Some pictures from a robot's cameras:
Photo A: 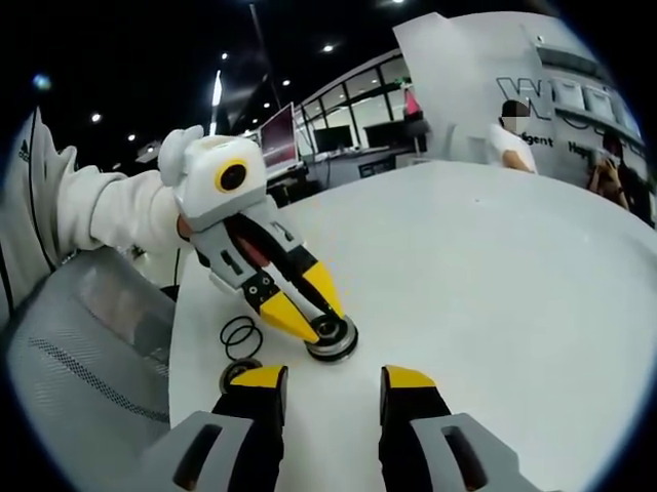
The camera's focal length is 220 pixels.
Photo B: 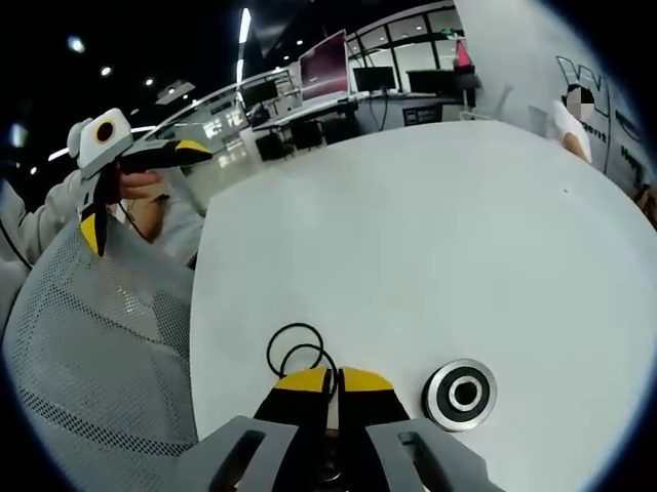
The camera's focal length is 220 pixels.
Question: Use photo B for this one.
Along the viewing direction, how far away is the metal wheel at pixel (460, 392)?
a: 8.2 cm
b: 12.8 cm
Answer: a

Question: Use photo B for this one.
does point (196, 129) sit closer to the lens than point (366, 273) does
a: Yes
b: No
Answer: b

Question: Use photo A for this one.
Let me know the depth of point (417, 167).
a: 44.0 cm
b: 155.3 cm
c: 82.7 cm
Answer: c

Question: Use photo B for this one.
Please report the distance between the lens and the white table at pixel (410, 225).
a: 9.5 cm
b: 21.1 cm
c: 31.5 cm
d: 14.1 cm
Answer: b

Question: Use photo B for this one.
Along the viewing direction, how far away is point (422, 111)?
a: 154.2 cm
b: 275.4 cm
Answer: a

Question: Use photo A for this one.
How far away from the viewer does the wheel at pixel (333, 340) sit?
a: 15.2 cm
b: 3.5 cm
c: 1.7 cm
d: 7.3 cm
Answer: a

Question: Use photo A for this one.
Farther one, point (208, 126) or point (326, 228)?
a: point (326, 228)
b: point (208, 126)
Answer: b

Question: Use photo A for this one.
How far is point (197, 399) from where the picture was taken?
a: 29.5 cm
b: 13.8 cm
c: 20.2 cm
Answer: b

